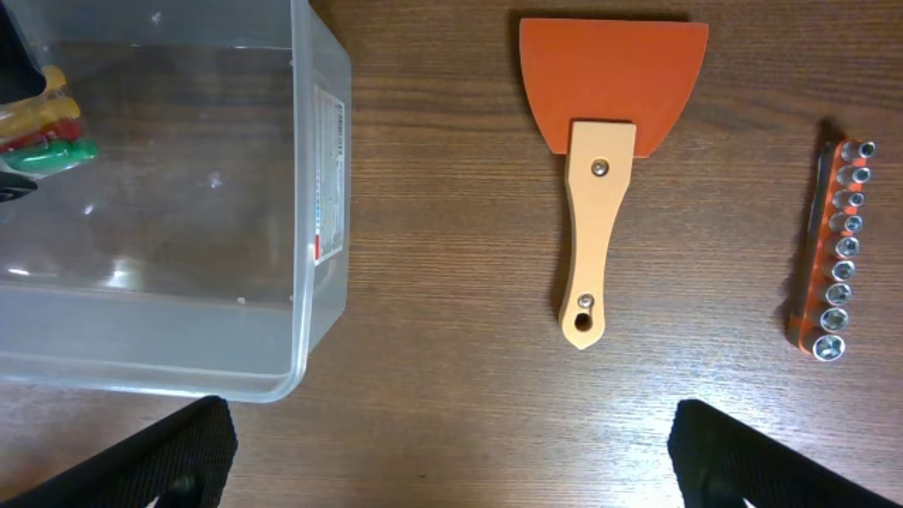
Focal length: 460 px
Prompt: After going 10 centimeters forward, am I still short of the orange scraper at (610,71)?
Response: Yep.

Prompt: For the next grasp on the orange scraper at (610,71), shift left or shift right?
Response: My answer: right.

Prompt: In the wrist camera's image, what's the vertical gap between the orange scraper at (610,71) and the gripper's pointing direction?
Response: Should be 5.8 centimeters up.

